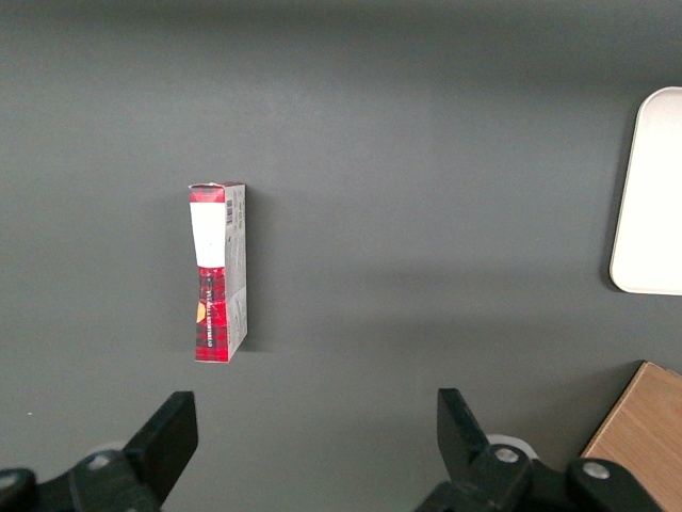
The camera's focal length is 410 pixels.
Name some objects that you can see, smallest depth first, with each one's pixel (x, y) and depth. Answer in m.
- red and white box: [217, 210], 0.425 m
- brown wooden board: [643, 432], 0.526 m
- white tray: [647, 253], 0.535 m

